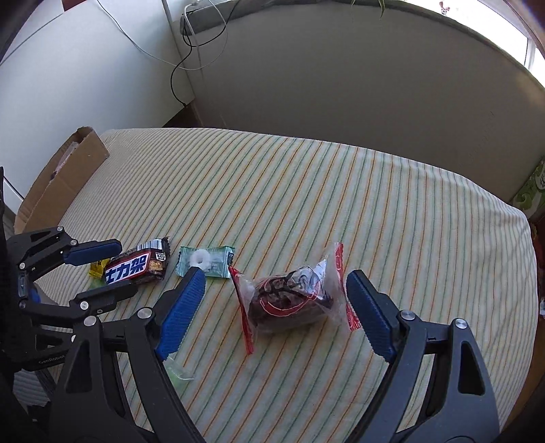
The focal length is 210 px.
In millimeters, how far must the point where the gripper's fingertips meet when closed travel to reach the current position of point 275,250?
25

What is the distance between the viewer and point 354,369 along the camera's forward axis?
97 mm

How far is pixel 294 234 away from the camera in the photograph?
15.6 cm

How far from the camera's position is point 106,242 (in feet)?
0.456

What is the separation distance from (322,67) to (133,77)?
0.501 m

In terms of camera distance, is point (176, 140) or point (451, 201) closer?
point (451, 201)

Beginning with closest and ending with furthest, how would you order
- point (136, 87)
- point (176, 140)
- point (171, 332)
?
1. point (171, 332)
2. point (176, 140)
3. point (136, 87)

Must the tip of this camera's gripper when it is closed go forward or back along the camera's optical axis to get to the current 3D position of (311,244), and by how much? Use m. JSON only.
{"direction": "forward", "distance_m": 0.020}

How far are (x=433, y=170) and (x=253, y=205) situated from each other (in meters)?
0.183

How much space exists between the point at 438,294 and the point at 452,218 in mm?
71

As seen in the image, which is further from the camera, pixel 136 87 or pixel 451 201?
pixel 136 87

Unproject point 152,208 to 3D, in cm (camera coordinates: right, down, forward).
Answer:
(-12.6, -0.8, 19.4)

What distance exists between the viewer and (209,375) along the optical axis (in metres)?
0.106

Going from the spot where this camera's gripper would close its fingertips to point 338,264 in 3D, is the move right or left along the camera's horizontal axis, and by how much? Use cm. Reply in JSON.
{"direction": "right", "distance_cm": 3.7}

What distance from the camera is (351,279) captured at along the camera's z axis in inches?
4.05

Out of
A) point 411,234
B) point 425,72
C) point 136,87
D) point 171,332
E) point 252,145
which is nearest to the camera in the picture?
point 171,332

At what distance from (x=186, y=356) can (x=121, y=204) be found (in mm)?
190

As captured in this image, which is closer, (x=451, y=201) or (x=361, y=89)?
(x=451, y=201)

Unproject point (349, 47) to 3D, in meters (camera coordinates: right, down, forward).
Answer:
(0.164, -0.360, 0.321)

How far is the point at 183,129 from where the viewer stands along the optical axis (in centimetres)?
27.1

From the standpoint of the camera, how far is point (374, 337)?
0.230 ft

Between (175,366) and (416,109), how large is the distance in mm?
595

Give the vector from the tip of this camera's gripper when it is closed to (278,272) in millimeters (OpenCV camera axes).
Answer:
(3, 2, 13)

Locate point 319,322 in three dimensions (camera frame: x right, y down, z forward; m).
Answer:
(0.029, 0.067, 0.118)

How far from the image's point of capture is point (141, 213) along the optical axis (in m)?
0.193

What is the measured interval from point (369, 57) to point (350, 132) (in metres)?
0.211

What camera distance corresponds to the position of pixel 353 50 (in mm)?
324
